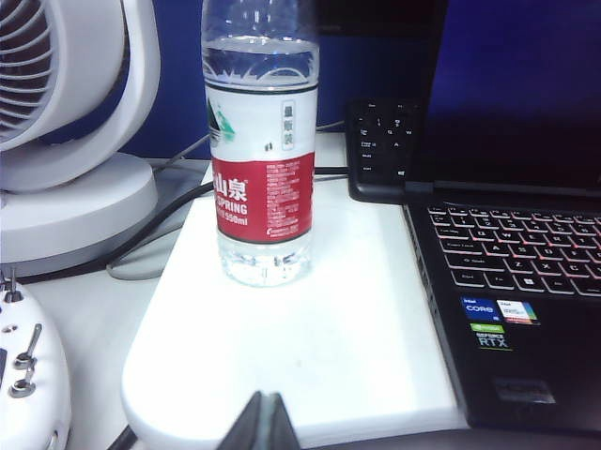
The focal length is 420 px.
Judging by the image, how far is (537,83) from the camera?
1.071 feet

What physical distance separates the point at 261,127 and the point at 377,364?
0.460 ft

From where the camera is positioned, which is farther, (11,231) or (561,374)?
(11,231)

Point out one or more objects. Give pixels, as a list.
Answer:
- water bottle (261,141)

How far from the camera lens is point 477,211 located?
1.140ft

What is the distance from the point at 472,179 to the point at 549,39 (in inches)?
4.65

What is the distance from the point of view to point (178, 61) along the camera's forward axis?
54.4 cm

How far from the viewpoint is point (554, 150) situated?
0.354m

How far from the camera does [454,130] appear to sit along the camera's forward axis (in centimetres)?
35.1

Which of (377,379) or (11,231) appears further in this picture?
(11,231)

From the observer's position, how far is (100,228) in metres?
0.370

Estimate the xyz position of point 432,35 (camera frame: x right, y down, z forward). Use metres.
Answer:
(0.091, -0.140, 0.314)

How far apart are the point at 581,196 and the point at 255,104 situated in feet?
0.989

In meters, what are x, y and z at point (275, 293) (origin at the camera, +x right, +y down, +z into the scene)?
(-0.021, 0.044, 0.273)

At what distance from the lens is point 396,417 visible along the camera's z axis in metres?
0.199

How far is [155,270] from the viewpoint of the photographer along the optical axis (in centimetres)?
38.2

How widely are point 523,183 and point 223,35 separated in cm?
28.5

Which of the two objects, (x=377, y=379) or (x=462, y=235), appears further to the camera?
(x=462, y=235)
